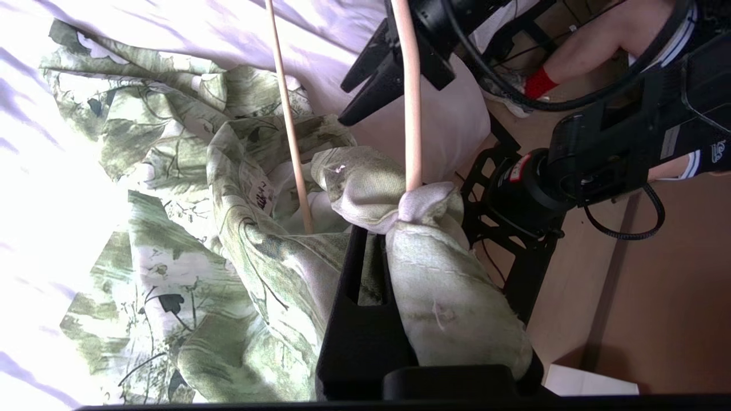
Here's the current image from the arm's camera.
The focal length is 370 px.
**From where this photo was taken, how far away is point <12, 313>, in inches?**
12.1 in.

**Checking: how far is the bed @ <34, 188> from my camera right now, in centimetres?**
32.4 cm.

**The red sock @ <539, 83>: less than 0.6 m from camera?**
No.

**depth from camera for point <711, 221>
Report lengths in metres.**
1.448 m.

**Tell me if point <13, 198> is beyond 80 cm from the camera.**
No.

